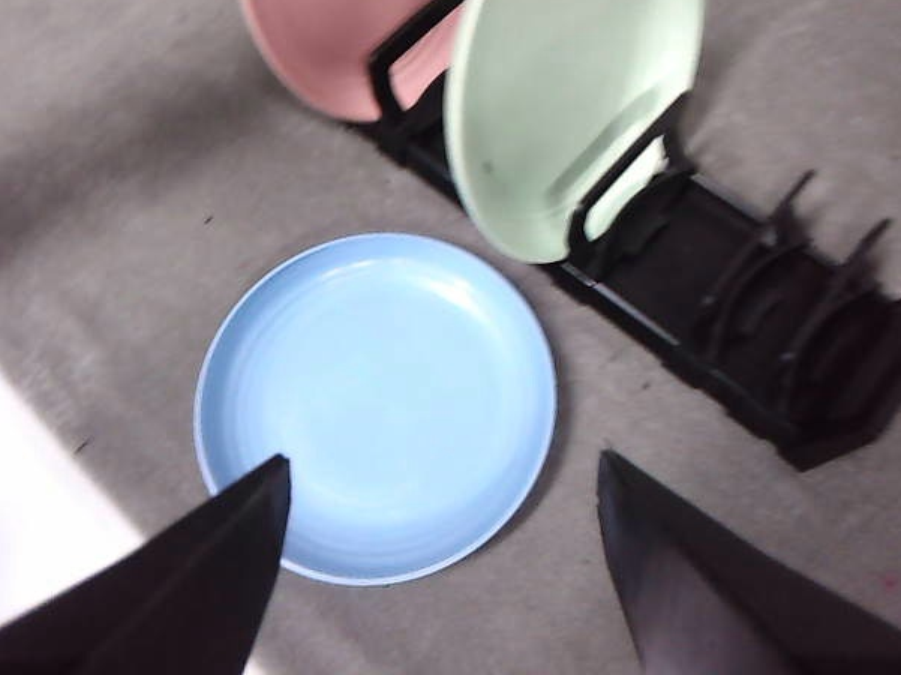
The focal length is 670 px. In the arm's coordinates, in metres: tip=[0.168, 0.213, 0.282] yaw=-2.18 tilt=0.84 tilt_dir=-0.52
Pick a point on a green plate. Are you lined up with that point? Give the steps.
Green plate: at (574, 48)
Going straight down, the gripper lands at: (484, 592)
Error right in the image ≈ 0.058 m
Error up in the image ≈ 0.275 m
Image right, in the arm's axes = (cos(yaw), sin(yaw)) = (cos(-2.18), sin(-2.18)) = (-0.572, -0.820)
Image up, in the arm's axes = (-sin(yaw), cos(yaw)) = (0.820, -0.572)
Move = error right × image right + error up × image up = 0.058 × (-0.572, -0.820) + 0.275 × (0.820, -0.572) = (0.192, -0.205) m
New position = tip + move = (0.168, 0.213) + (0.192, -0.205) = (0.360, 0.008) m
Length of the move = √(0.192² + (-0.205)²) = 0.281 m
Lined up (within 0.02 m)? 0.281 ≥ 0.02, so no
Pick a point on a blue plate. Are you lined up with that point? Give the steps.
Blue plate: at (381, 360)
Going straight down, the gripper lands at: (484, 592)
Error right in the image ≈ -0.059 m
Error up in the image ≈ 0.127 m
Image right, in the arm's axes = (cos(yaw), sin(yaw)) = (cos(-2.18), sin(-2.18)) = (-0.572, -0.820)
Image up, in the arm's axes = (-sin(yaw), cos(yaw)) = (0.820, -0.572)
Move = error right × image right + error up × image up = -0.059 × (-0.572, -0.820) + 0.127 × (0.820, -0.572) = (0.138, -0.024) m
New position = tip + move = (0.168, 0.213) + (0.138, -0.024) = (0.306, 0.189) m
Length of the move = √(0.138² + (-0.024)²) = 0.140 m
Lined up (within 0.02 m)? 0.140 ≥ 0.02, so no
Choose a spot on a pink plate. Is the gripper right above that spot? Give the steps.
Pink plate: at (318, 11)
Going straight down, the gripper lands at: (484, 592)
Error right in the image ≈ -0.093 m
Error up in the image ≈ 0.322 m
Image right, in the arm's axes = (cos(yaw), sin(yaw)) = (cos(-2.18), sin(-2.18)) = (-0.572, -0.820)
Image up, in the arm's axes = (-sin(yaw), cos(yaw)) = (0.820, -0.572)
Move = error right × image right + error up × image up = -0.093 × (-0.572, -0.820) + 0.322 × (0.820, -0.572) = (0.317, -0.108) m
New position = tip + move = (0.168, 0.213) + (0.317, -0.108) = (0.485, 0.105) m
Length of the move = √(0.317² + (-0.108)²) = 0.335 m
Lined up (within 0.02 m)? 0.335 ≥ 0.02, so no
